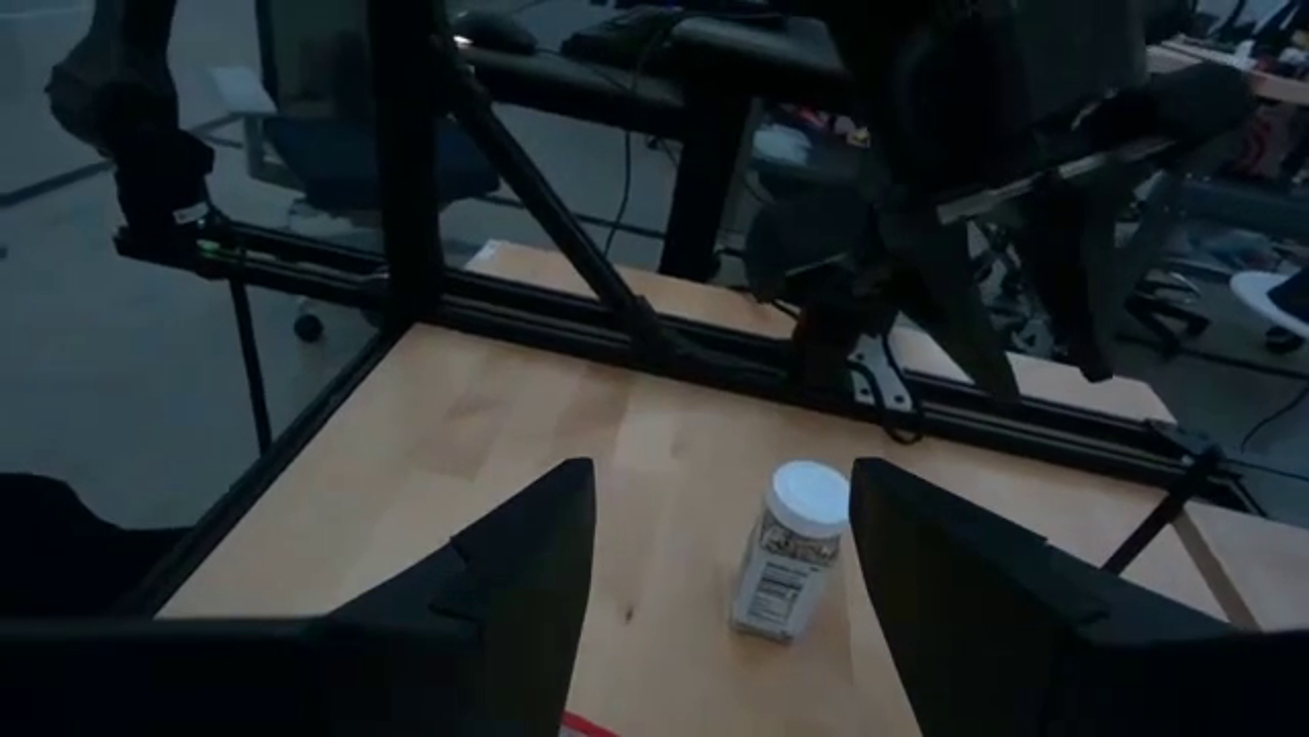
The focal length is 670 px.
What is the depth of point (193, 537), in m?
0.38
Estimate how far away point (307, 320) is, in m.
1.77
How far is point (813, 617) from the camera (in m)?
0.41
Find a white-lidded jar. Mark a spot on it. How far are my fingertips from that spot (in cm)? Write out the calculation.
Where the fingertips would meet: pixel (724, 485), depth: about 10.9 cm
White-lidded jar: pixel (788, 551), depth: about 34.7 cm
Forward = object depth - fingertip depth = 34.7 - 10.9 = 23.8 cm
Right of the fingertips: about 5.7 cm
Down from the fingertips: about 7.5 cm
Total distance = sqrt(forward^2 + right^2 + down^2) = sqrt(23.8^2 + 5.7^2 + 7.5^2) = 25.6 cm
